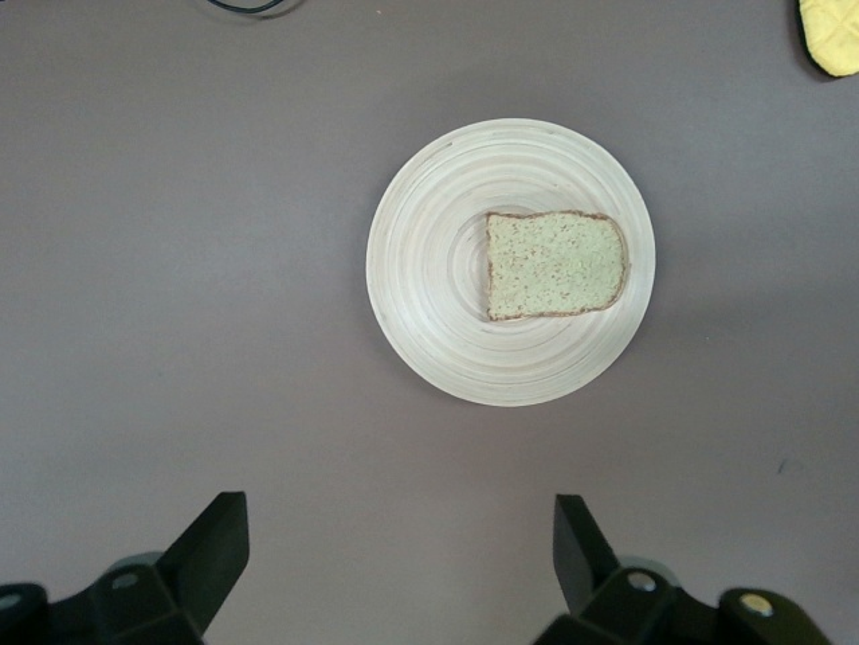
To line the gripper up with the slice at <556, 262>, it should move 13.9 centimetres right and 9.7 centimetres up.
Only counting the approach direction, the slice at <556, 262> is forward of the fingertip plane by 39.6 centimetres.
